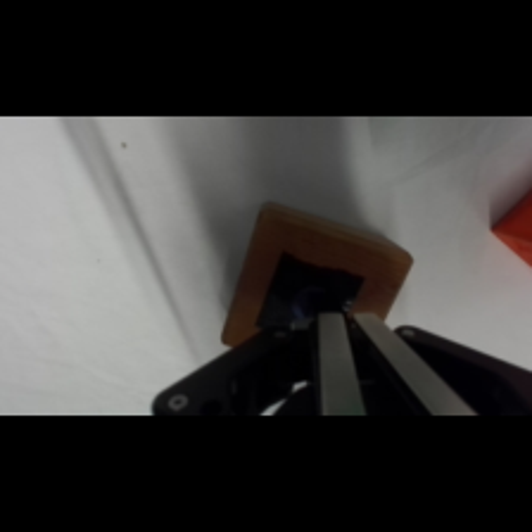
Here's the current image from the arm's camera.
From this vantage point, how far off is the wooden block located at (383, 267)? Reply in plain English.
Its depth is about 16.0 cm.
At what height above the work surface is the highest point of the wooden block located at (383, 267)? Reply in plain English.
Its top is 3.9 cm up.
